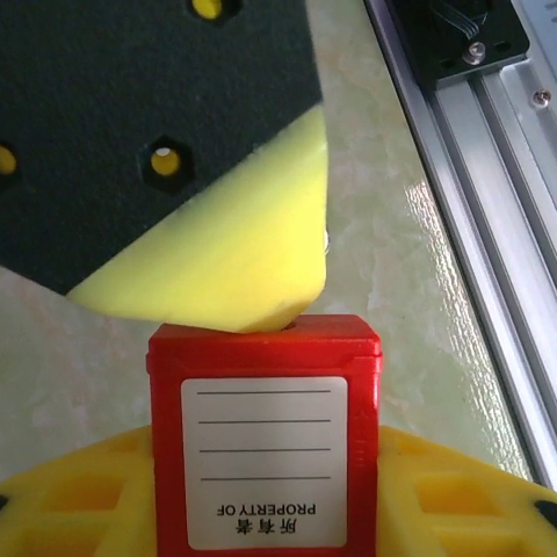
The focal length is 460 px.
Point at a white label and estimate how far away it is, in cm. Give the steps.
Pixel: (265, 440)
Edges: (184, 464), (345, 462)
Span in pixels = √((345 − 184)² + (464 − 462)²) = 161 px
Real span ≈ 2.6 cm
Depth = focal length × real span / span in pixels = 460 × 2.6 / 161 = 7.4 cm
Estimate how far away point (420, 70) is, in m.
0.292
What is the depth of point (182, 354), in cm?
7.2
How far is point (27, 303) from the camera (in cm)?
31.0
